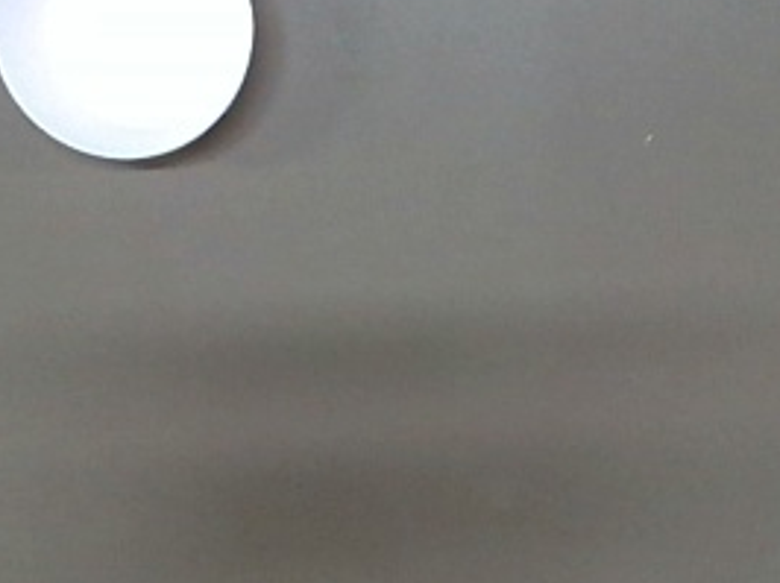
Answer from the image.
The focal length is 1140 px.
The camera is 56.2 cm above the tabletop.
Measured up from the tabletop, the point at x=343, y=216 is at 0.0 cm.
